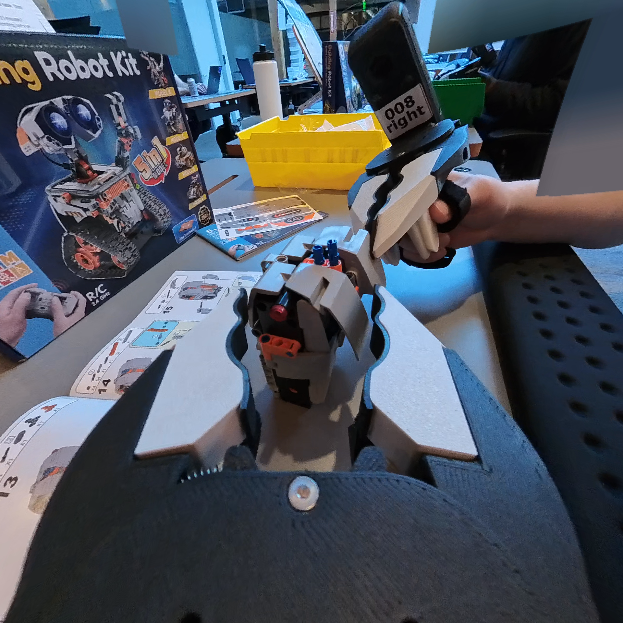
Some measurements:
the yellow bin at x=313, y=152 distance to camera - 493mm
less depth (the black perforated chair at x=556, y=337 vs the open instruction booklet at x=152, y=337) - the black perforated chair
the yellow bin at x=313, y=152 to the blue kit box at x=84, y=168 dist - 363mm
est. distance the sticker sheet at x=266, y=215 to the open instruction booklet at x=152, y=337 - 289mm
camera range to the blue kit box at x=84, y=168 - 260mm
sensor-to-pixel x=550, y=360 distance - 193mm
